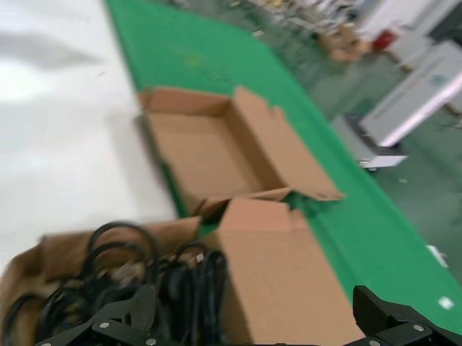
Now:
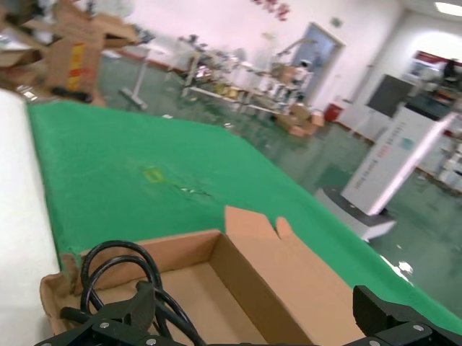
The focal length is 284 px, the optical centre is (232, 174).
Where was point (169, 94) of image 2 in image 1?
out of view
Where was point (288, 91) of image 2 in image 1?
[339, 7]
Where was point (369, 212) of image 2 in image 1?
[381, 143]
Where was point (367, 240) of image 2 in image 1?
[372, 167]
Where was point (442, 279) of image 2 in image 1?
[432, 214]
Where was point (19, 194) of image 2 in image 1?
[111, 56]
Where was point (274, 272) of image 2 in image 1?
[259, 127]
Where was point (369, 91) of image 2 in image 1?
[433, 19]
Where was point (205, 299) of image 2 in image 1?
[215, 132]
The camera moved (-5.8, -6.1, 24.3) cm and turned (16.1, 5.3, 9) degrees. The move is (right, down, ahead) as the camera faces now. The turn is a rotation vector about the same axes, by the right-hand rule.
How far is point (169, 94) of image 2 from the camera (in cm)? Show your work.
Match in image 1: out of view, so can't triangulate
Depth ≈ 406.9 cm
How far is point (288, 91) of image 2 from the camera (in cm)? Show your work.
Match in image 1: (339, 7)
Lens distortion: small
With the camera's turn undone = (339, 7) rotated by (-16.1, -5.3, -9) degrees = (282, 93)
Disparity in x = 282 − 288 = -6 px, too small to triangulate
Depth ≈ 541.7 cm
